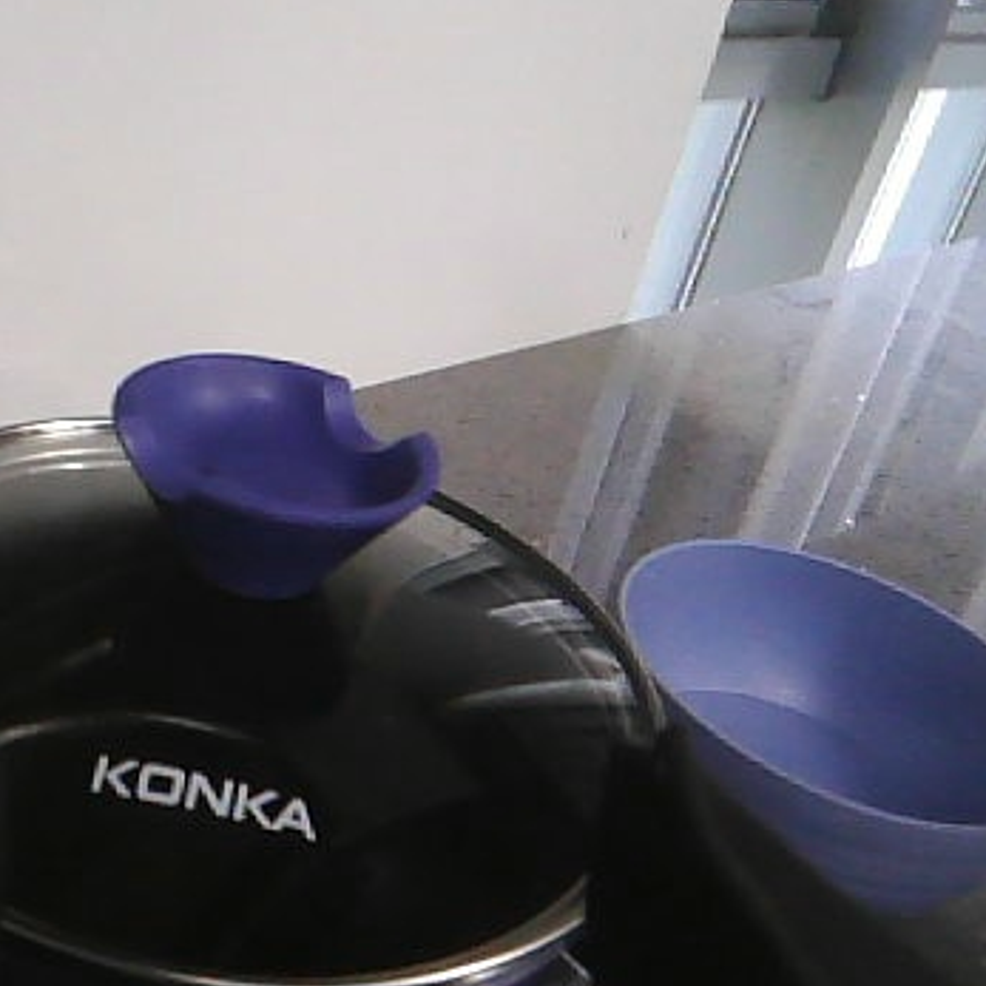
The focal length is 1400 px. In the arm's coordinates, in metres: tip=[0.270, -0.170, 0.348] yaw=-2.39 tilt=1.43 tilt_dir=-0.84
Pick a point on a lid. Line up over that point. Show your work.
Lid: at (331, 788)
Going straight down, the gripper lands: below the image
Error right in the image ≈ 0.017 m
Error up in the image ≈ 0.088 m
Image right, in the arm's axes = (cos(yaw), sin(yaw)) = (cos(-2.39), sin(-2.39)) = (-0.731, -0.683)
Image up, in the arm's axes = (-sin(yaw), cos(yaw)) = (0.683, -0.731)
Move = error right * image right + error up * image up = 0.017 * (-0.731, -0.683) + 0.088 * (0.683, -0.731) = (0.048, -0.076) m
New position = tip + move = (0.270, -0.170) + (0.048, -0.076) = (0.318, -0.246) m
Length of the move = sqrt(0.048^2 + (-0.076)^2) = 0.090 m
Lined up before moving (within 0.02 m)? 0.090 >= 0.02, so no
